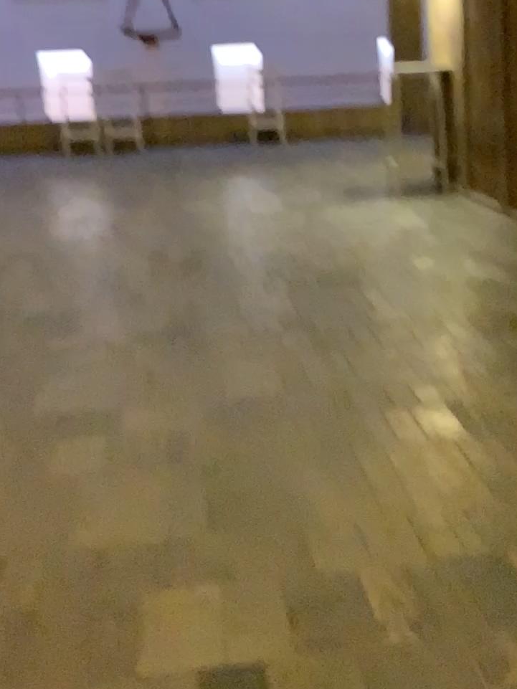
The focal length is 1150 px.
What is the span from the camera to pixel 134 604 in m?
3.04

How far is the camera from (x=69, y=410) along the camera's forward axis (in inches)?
184

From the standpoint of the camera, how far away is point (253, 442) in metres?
4.17

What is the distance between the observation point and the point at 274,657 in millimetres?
2723

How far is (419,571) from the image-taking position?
3.10m

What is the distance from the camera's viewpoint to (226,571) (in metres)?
3.19

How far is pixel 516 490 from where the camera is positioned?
3.57 meters

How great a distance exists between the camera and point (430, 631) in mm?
2782

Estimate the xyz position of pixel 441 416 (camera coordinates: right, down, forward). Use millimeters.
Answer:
(686, 268, 4310)

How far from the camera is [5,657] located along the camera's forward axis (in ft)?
9.29
